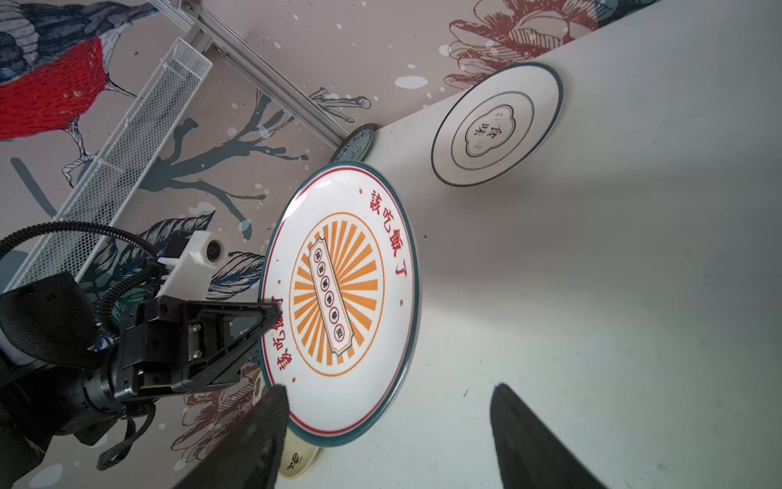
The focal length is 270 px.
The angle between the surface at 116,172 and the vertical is 2 degrees.
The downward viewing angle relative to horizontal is 38 degrees.
